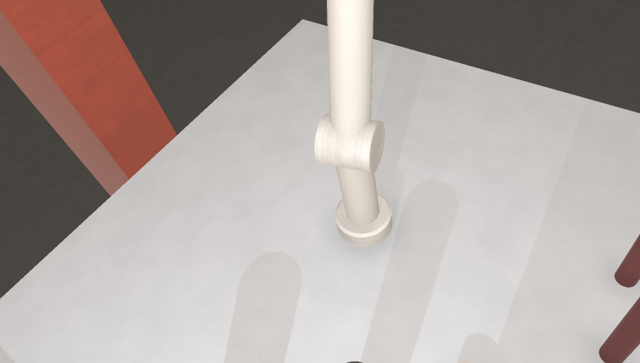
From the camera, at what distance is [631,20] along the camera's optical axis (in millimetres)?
2255

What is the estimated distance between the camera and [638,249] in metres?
0.553

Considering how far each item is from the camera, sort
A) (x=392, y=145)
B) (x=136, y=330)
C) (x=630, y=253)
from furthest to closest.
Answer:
(x=392, y=145) → (x=136, y=330) → (x=630, y=253)

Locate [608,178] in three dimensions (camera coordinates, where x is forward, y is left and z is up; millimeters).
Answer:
(712, -423, 5)

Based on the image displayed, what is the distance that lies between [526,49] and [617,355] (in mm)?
2002

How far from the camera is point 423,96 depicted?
0.883 metres

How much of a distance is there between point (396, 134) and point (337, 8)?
1.236 feet

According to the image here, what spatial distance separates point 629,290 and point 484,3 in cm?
224.7

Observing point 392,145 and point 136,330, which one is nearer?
point 136,330

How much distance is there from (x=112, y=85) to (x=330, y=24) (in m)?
1.009

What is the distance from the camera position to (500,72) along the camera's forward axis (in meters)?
2.192

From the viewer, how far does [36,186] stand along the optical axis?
88.44 inches

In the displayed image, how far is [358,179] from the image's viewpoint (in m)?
0.611

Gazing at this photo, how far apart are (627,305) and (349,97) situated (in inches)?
16.79

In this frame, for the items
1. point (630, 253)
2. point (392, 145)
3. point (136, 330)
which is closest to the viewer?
point (630, 253)

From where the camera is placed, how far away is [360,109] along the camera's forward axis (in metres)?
0.546

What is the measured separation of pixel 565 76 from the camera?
2108mm

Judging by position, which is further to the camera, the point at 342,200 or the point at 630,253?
the point at 342,200

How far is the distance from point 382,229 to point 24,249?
1889 millimetres

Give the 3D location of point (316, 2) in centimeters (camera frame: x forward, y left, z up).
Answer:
(280.7, 2.0, 103.2)

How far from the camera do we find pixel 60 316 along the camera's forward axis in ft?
2.378

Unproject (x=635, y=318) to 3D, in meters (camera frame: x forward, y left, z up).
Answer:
(0.473, -0.307, -0.133)
